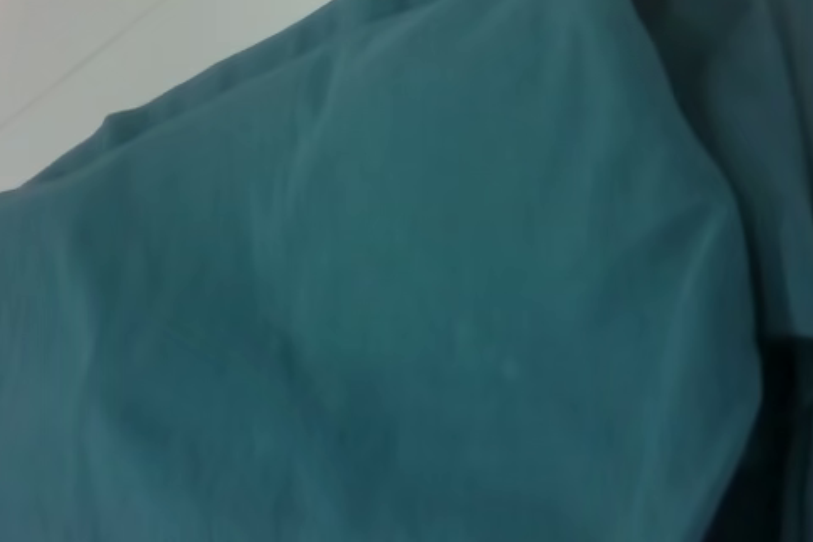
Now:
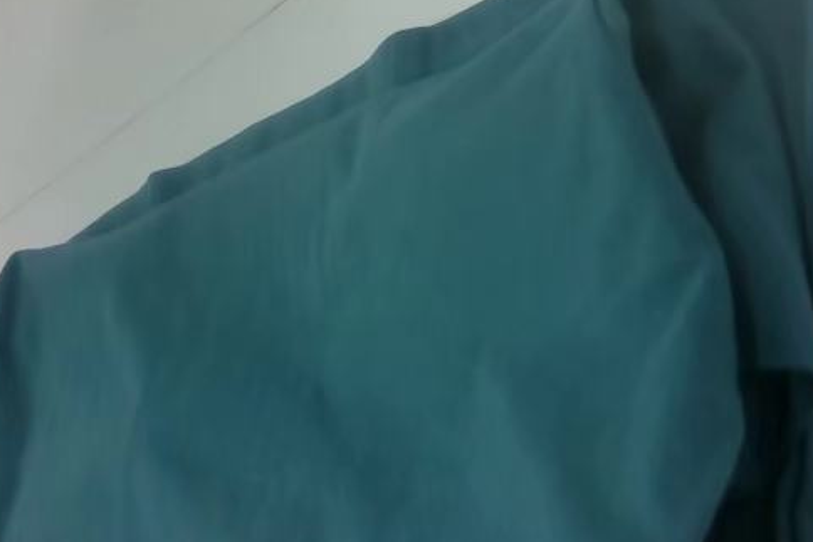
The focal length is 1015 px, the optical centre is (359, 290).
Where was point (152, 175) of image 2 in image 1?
[108, 117]
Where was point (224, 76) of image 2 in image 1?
[184, 13]
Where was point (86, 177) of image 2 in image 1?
[39, 119]
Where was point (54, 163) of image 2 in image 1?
[5, 105]
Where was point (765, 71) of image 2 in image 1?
[772, 6]
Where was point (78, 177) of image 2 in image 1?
[30, 119]
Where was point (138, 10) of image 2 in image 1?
out of view
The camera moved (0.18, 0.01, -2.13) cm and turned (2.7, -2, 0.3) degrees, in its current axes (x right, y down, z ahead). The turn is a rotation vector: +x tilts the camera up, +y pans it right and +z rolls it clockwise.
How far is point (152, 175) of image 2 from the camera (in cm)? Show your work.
In image 1: (108, 117)
Lens distortion: small
Without the rotation = (108, 117) rotated by (-2.7, 2, -0.3) degrees = (146, 168)
Shift in y = 168 - 175 = -7 px, too small to triangulate
Depth by eye ≈ 54.8 cm
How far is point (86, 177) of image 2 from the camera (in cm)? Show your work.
In image 1: (39, 119)
Lens distortion: small
Without the rotation = (39, 119) rotated by (-2.7, 2, -0.3) degrees = (79, 171)
Shift in x = 79 - 86 = -7 px, too small to triangulate
Depth by eye ≈ 64.2 cm
